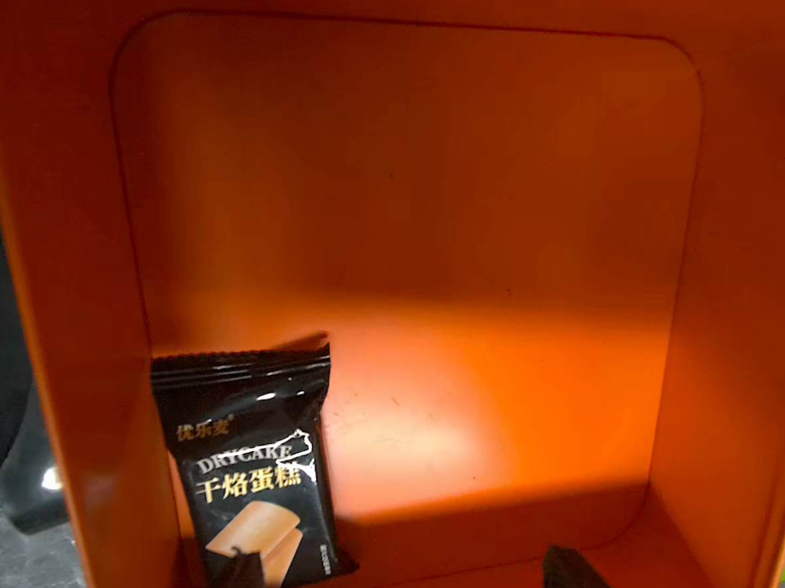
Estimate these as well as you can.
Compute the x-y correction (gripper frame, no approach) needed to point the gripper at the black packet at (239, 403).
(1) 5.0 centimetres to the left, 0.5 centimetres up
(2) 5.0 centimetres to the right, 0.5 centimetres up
1
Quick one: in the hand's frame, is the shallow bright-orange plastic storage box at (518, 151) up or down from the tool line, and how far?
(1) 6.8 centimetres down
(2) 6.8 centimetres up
2
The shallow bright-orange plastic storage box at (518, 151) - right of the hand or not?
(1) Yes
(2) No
1
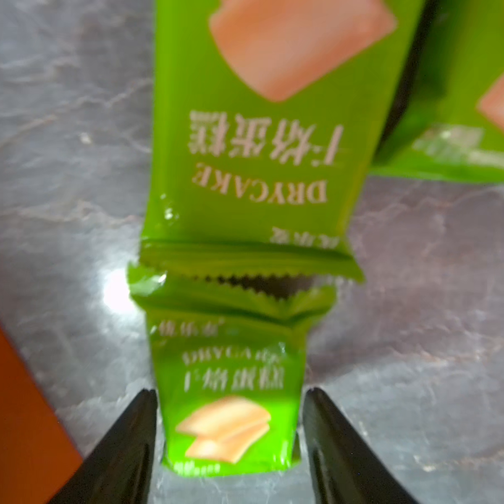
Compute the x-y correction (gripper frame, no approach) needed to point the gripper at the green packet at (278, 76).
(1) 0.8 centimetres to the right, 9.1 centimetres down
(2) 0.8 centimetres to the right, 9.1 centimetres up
2
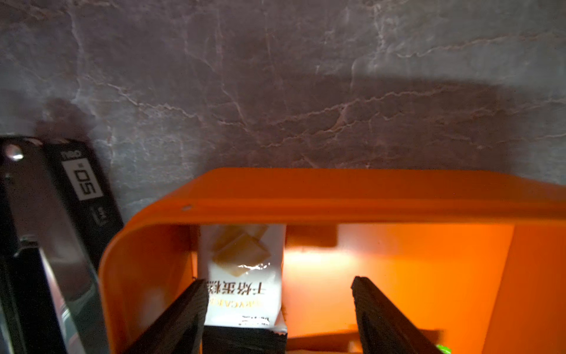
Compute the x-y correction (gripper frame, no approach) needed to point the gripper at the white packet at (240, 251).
2.0 centimetres to the left, 1.2 centimetres up
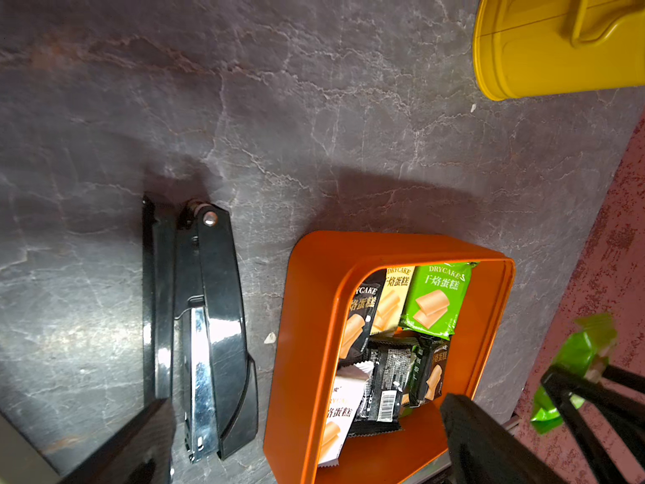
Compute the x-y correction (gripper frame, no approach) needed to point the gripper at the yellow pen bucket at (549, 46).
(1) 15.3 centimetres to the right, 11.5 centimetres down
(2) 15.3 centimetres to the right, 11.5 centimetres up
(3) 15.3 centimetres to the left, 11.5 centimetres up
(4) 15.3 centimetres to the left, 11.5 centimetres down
2
